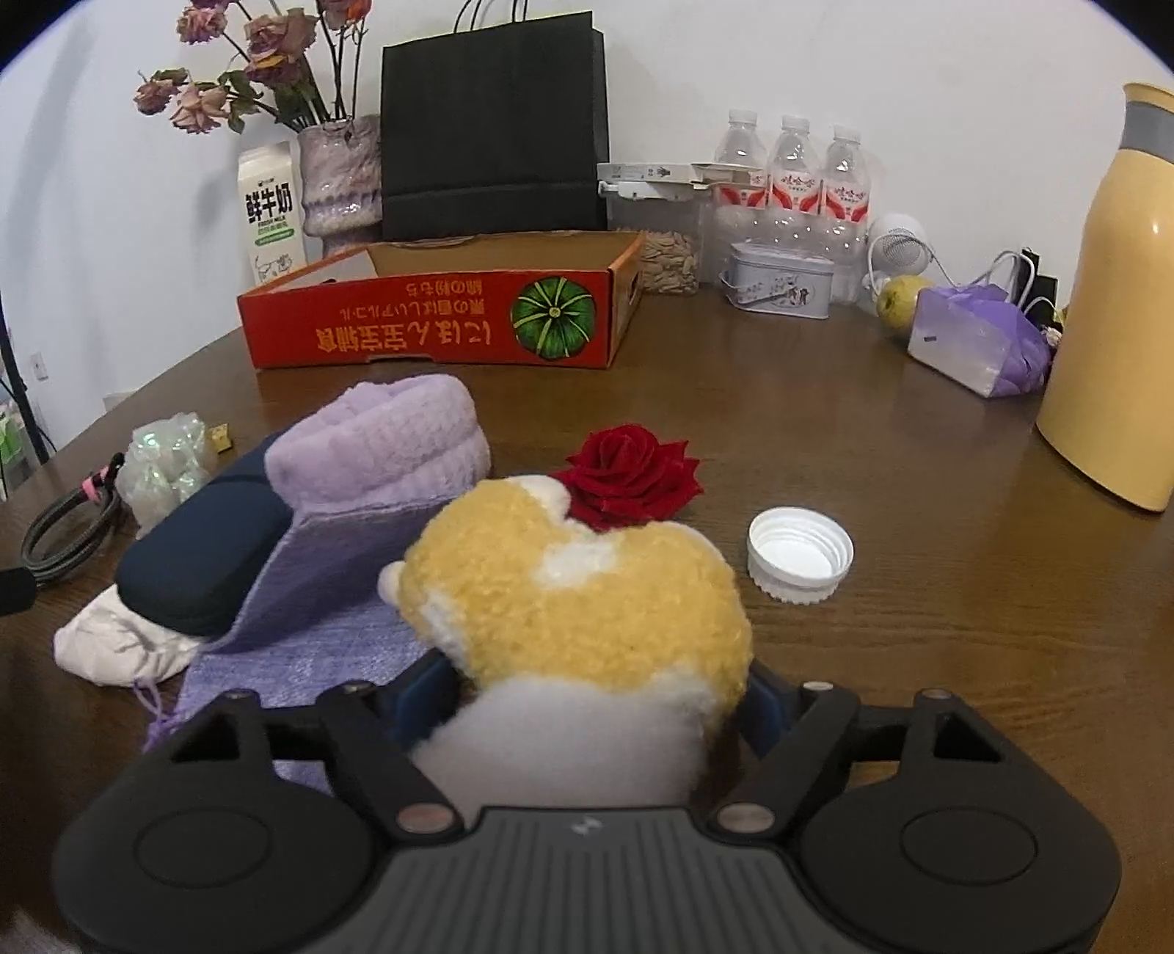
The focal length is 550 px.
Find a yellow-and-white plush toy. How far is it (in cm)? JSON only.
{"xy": [605, 650], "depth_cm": 10.3}
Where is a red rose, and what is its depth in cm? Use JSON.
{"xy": [625, 478], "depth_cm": 20.5}
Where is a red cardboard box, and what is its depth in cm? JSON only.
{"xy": [532, 296], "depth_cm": 33.6}
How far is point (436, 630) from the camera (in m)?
0.12
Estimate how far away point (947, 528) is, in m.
0.22
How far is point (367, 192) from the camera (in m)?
0.52
